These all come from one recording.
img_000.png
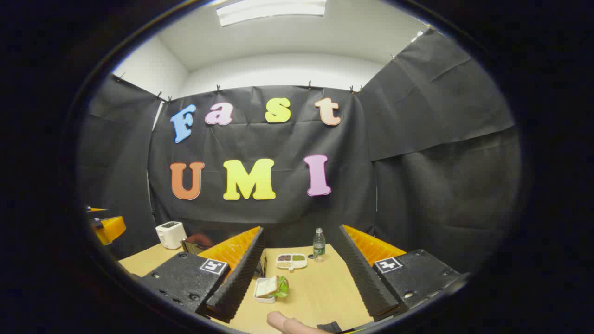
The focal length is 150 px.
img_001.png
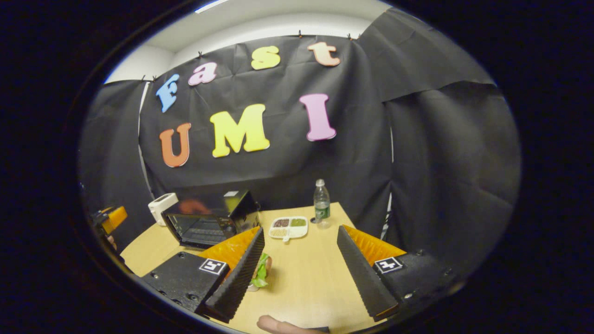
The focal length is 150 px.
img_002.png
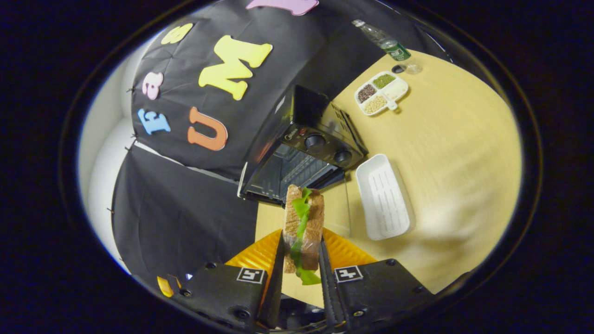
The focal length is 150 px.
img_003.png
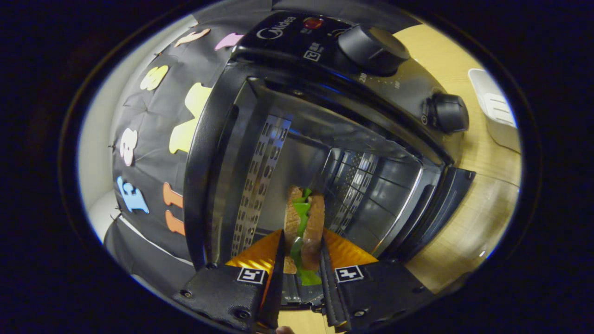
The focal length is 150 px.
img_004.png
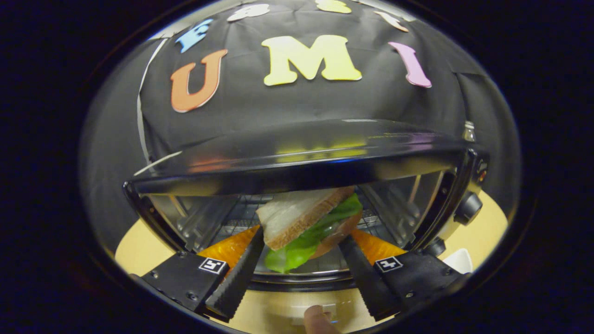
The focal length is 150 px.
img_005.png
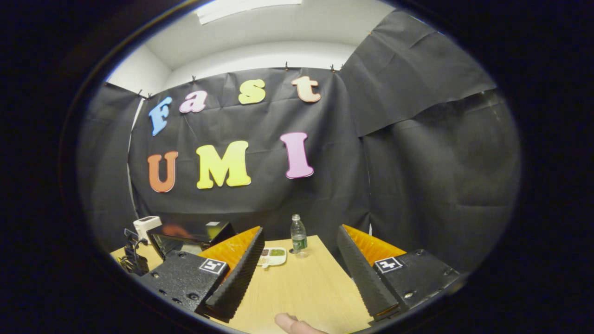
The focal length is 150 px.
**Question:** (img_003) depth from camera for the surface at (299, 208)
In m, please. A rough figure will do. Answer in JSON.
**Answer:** {"answer_m": 0.13}

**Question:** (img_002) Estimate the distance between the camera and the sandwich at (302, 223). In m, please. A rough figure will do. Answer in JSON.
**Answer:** {"answer_m": 0.12}

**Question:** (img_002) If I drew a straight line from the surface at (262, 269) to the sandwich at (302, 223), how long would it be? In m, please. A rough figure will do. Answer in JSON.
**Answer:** {"answer_m": 0.06}

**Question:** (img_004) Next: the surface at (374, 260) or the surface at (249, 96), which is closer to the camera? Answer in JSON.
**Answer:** {"answer": "surface at (374, 260)"}

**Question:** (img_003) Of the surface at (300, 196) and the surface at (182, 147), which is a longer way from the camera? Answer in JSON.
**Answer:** {"answer": "surface at (182, 147)"}

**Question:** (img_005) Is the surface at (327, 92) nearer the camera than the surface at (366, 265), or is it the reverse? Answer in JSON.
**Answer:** {"answer": "surface at (366, 265)"}

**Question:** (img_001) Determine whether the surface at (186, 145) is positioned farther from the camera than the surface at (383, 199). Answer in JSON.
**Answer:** {"answer": false}

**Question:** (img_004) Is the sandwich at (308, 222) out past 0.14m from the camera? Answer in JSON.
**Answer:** {"answer": false}

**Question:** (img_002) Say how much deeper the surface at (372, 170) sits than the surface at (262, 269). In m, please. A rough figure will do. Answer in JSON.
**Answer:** {"answer_m": 0.20}

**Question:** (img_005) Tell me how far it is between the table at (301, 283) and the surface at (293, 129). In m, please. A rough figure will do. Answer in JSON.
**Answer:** {"answer_m": 0.91}

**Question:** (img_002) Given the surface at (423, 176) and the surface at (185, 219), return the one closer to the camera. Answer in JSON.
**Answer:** {"answer": "surface at (423, 176)"}

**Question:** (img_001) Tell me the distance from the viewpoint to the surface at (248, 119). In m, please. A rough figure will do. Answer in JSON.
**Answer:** {"answer_m": 0.79}

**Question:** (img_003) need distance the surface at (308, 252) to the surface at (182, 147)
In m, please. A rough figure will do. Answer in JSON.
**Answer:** {"answer_m": 0.65}

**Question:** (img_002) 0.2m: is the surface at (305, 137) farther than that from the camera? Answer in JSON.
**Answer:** {"answer": true}

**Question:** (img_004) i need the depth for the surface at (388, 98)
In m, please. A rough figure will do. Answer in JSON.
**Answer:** {"answer_m": 0.43}

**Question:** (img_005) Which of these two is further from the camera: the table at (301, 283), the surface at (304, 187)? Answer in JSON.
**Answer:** {"answer": "surface at (304, 187)"}

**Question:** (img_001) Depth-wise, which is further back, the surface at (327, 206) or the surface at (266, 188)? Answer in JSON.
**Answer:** {"answer": "surface at (266, 188)"}

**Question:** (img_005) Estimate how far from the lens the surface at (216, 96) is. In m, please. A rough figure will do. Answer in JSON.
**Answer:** {"answer_m": 0.87}

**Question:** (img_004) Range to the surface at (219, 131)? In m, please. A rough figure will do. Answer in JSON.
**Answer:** {"answer_m": 0.46}

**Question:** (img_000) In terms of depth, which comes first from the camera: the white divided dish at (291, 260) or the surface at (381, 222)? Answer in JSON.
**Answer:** {"answer": "white divided dish at (291, 260)"}

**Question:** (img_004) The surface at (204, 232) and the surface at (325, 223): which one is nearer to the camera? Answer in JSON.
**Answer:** {"answer": "surface at (325, 223)"}

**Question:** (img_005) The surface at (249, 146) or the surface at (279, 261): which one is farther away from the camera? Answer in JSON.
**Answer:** {"answer": "surface at (249, 146)"}

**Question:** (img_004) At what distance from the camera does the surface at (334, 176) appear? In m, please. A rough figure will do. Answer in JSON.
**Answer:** {"answer_m": 0.07}

